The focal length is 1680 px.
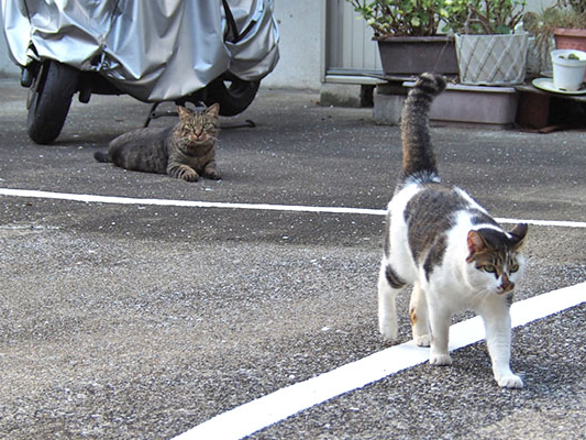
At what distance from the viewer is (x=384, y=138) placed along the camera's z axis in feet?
56.3

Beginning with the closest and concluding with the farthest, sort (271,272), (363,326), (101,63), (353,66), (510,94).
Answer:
1. (363,326)
2. (271,272)
3. (101,63)
4. (510,94)
5. (353,66)

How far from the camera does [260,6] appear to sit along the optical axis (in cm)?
1725

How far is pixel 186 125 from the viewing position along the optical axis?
43.2 feet

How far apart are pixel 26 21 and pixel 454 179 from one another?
4.86m

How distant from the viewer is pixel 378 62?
22.4 metres

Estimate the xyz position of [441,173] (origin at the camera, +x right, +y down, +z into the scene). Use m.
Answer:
(1.16, -0.37, 13.14)

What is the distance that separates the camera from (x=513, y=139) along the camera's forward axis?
16.7 meters

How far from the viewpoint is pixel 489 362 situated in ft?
19.7

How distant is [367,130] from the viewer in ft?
60.2

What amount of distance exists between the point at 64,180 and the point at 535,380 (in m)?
7.29

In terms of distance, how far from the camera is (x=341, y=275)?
8.06 metres

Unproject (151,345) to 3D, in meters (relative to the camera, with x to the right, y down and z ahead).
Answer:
(-0.53, 0.47, 6.33)

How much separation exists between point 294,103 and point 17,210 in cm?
1283

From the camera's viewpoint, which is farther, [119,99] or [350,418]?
[119,99]

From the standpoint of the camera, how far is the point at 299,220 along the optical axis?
33.3 feet

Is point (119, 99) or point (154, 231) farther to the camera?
point (119, 99)

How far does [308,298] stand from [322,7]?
49.9 feet

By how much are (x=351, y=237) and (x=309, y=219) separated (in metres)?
0.82

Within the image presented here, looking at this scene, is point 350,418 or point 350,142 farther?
point 350,142

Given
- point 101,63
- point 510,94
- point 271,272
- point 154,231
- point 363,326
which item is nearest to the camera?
point 363,326

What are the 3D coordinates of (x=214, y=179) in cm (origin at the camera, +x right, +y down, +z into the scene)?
(-60, -31, 1282)

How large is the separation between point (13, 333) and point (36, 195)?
4.91 metres
